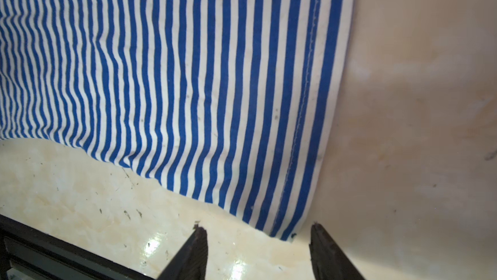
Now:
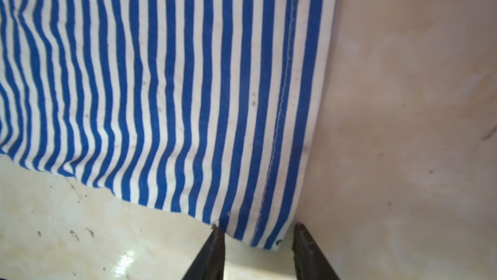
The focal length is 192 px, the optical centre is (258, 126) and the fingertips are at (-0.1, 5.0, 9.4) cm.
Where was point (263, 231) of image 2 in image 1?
[280, 225]
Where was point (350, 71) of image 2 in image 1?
[361, 93]
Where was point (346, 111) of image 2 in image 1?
[356, 127]
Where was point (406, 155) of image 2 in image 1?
[411, 169]
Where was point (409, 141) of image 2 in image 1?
[414, 157]
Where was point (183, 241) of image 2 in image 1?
[213, 227]
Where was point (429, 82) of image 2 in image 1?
[435, 105]
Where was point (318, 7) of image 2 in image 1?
[333, 40]
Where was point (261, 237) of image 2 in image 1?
[278, 230]
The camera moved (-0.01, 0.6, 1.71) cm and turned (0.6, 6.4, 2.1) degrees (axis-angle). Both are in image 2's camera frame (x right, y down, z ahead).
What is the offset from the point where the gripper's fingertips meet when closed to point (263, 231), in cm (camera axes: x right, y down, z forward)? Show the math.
Match in image 1: (280, 225)
Lens distortion: small
With the camera's turn undone = (280, 225) rotated by (-0.6, -6.4, -2.1) degrees = (262, 226)
Disparity in y = 226 − 231 = -5 px, too small to triangulate
Estimated depth ≈ 9.7 cm
Right of the camera ≈ 0.2 cm
Down from the camera ≈ 4.9 cm
Offset = (right, down, depth) − fingertips = (0.2, 4.9, 9.7) − (-0.1, 5.0, 9.4) = (0.3, -0.1, 0.3) cm
Is that point where the fingertips would close? yes
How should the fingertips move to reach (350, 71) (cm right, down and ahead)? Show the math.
Match in image 1: (361, 93)
Lens distortion: small
With the camera's turn undone = (361, 93) rotated by (-0.6, -6.4, -2.1) degrees = (334, 94)
Disparity in y = 94 − 71 = 23 px
Pixels from centre = 94 − 126 = -32 px
Depth = (focal length × move down − pixels from centre × move ahead) / disparity = (192 × 0.6 − (-32) × 1.71) / 23 = (115.2 − (-54.72)) / 23 = 169.92 / 23 = 7.4 cm
Right of the camera = (x − centre x) × depth / focal length = (350 − 258) × 7.4 / 192 = 3.5 cm
Down from the camera = (y − centre y) × depth / focal length = (71 − 126) × 7.4 / 192 = -2.1 cm
Offset = (right, down, depth) − fingertips = (3.5, -2.1, 7.4) − (-0.1, 5.0, 9.4) = (3.6, -7.1, -2.0) cm
Is that point where the fingertips would close? no
